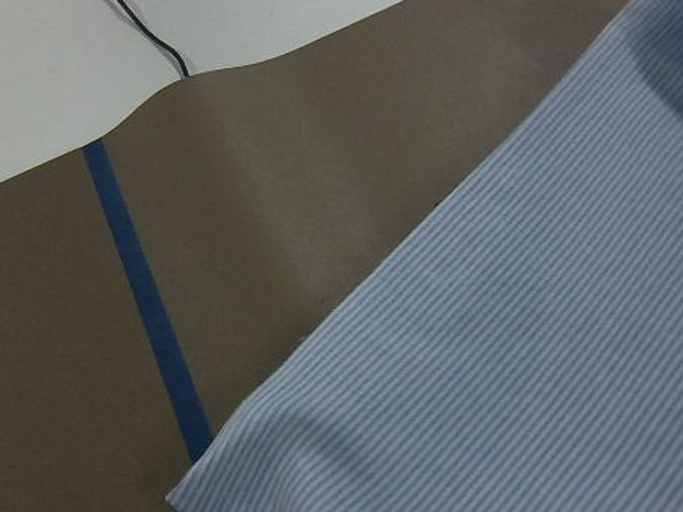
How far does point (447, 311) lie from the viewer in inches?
9.56

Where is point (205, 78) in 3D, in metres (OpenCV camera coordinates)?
(-0.065, -0.085, 0.338)

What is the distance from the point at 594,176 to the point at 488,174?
0.042m

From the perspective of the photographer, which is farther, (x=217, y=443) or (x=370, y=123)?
(x=370, y=123)

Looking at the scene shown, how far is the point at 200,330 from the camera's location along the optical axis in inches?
10.73

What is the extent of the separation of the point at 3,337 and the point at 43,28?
1.173 ft

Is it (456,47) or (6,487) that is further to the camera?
(456,47)

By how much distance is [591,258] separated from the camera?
0.833 feet

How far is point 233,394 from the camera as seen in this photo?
0.257 meters

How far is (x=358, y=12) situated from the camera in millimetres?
510

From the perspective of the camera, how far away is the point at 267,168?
1.012 feet

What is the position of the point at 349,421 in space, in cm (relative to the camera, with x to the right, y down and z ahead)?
(0.2, 5.3, 22.4)

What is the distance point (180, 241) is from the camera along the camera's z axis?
29.6 cm

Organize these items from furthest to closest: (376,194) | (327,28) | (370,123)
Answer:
(327,28)
(370,123)
(376,194)

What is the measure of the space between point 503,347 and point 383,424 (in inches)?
1.94

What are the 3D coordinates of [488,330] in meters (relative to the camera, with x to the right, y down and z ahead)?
(0.050, 0.026, 0.241)

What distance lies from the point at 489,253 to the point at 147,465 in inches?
5.61

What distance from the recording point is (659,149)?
0.278 metres

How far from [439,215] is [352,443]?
0.295 ft

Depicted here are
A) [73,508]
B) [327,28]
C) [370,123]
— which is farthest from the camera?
[327,28]

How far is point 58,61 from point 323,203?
0.339 m

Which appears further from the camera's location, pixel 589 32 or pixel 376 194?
pixel 589 32

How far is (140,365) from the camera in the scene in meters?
0.269
